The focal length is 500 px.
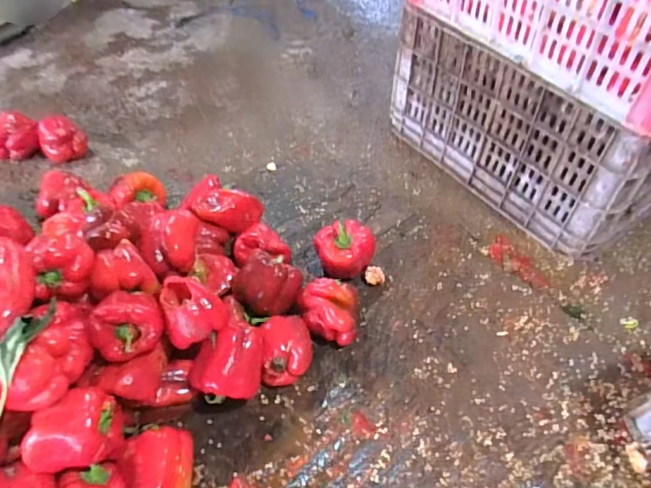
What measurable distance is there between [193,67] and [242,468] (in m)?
0.95

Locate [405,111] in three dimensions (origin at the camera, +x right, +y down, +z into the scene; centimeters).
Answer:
(16.5, -27.4, 101.8)

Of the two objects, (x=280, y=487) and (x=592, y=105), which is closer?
(x=280, y=487)

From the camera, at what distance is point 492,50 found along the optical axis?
2.537ft

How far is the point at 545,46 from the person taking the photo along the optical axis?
68.6 centimetres

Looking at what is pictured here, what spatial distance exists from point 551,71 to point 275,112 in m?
0.59

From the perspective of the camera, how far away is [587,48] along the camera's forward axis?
2.089 feet

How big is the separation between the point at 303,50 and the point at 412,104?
40.7 centimetres

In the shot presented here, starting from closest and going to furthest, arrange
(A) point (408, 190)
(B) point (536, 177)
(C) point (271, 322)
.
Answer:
(C) point (271, 322) → (B) point (536, 177) → (A) point (408, 190)

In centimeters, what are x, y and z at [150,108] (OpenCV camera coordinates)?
(-38.3, -29.9, 110.6)

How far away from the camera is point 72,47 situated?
1.27m

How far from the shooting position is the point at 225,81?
117.8 cm

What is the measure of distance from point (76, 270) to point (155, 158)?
438 mm

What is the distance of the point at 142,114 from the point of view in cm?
109.3

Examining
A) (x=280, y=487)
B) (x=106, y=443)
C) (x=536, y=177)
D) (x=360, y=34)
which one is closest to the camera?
(x=106, y=443)

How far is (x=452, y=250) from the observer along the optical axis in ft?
2.75

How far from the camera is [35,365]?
1.576ft

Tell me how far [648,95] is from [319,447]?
0.60 metres

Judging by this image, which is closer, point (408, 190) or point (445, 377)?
point (445, 377)

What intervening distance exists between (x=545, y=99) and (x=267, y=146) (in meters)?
0.53

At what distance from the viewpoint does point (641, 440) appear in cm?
62.4

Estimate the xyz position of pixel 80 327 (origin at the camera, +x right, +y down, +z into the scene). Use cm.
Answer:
(-28.3, 9.6, 58.6)

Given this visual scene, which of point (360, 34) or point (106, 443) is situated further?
point (360, 34)
